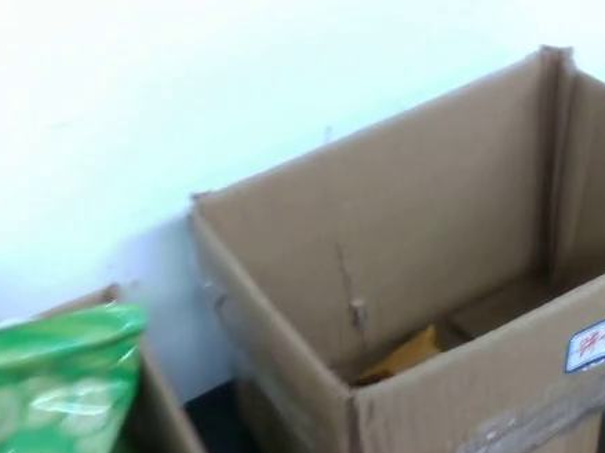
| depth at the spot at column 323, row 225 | 52.6 cm. |
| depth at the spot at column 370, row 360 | 61.2 cm. |
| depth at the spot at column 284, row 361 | 39.8 cm. |
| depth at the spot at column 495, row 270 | 63.6 cm. |
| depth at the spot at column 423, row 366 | 35.8 cm. |
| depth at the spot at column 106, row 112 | 46.3 cm. |
